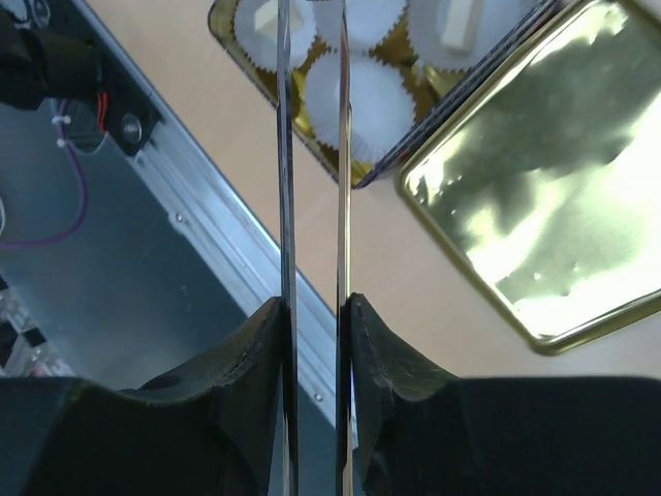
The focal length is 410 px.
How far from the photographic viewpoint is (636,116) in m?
0.23

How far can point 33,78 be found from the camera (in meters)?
0.36

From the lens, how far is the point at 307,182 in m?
0.36

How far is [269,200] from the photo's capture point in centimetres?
38.1

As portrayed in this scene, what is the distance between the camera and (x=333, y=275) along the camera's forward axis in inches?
14.61

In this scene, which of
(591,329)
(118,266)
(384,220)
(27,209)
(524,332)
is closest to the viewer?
(591,329)

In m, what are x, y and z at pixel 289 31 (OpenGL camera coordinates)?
(-0.031, 0.157, -0.290)

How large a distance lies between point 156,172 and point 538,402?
47.2cm

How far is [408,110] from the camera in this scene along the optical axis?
0.885 feet

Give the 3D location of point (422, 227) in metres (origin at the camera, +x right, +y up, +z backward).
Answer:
(0.070, 0.018, -0.316)

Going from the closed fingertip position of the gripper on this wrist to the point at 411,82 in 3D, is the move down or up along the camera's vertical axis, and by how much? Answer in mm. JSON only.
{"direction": "up", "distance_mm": 129}

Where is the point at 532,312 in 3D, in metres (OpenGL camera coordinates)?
(0.144, -0.044, -0.291)

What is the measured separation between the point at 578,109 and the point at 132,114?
16.09 inches

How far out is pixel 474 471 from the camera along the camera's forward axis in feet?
0.10

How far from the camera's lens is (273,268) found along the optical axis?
0.40 m

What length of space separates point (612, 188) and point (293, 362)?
9.04 inches

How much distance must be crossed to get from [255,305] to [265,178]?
134mm

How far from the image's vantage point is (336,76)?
0.951ft

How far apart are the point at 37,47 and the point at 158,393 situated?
437 millimetres

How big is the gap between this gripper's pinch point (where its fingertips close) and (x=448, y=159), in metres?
0.19

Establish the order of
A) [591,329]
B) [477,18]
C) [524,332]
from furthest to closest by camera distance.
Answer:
1. [524,332]
2. [591,329]
3. [477,18]

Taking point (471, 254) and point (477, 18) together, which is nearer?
point (477, 18)

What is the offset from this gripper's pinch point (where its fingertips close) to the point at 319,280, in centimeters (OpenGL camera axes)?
(-0.7, -0.8, -23.0)

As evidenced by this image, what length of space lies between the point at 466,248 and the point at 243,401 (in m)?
0.26

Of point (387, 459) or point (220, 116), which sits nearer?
point (387, 459)

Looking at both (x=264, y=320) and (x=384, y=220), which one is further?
(x=384, y=220)

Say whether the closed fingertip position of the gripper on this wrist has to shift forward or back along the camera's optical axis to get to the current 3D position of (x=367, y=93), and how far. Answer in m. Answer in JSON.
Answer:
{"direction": "forward", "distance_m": 0.134}
